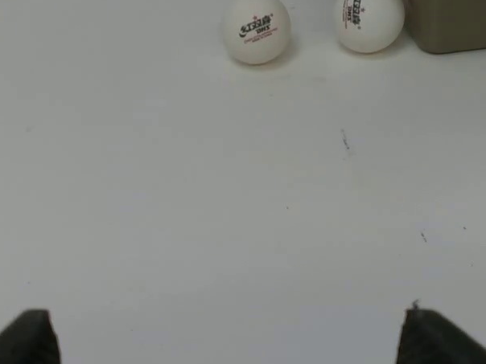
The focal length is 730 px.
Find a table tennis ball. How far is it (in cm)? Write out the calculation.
Position in the image: (254, 26)
Edge pixels: (222, 28), (290, 28)
Span in the image = 290 - 222 = 68 px
Physical span: about 3.9 cm
Depth = focal length * physical span / span in the image = 730 * 3.9 / 68 = 41.9 cm
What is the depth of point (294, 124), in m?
0.382
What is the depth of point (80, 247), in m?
0.325
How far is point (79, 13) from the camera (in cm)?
48.8
